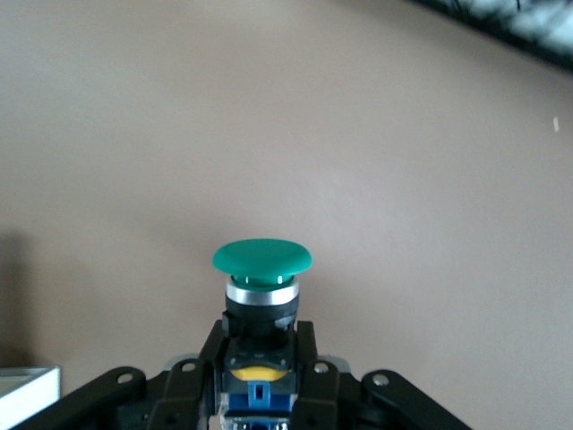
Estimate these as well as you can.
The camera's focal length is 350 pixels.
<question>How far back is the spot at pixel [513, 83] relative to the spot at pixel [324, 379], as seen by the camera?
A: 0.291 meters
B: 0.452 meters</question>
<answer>A</answer>
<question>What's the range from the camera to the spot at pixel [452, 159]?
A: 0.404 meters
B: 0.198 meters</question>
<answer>A</answer>
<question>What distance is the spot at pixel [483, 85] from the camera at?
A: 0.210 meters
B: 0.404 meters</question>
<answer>B</answer>
